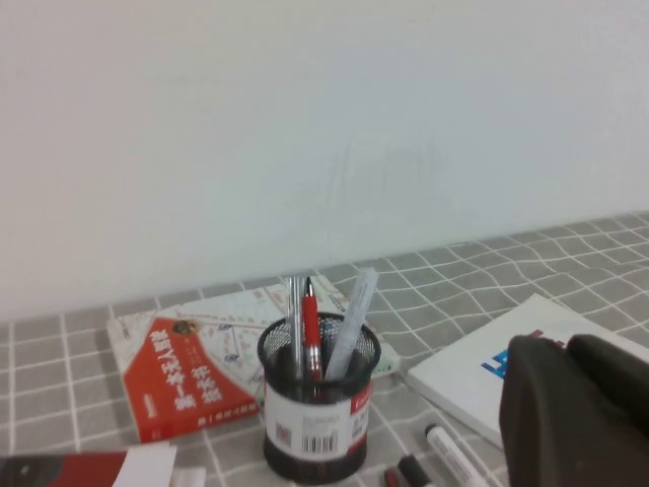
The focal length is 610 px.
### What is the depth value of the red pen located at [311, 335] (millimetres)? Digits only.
469

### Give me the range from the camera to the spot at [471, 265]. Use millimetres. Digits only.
787

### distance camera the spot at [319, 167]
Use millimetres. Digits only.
707

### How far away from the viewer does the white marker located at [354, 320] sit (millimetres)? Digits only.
463

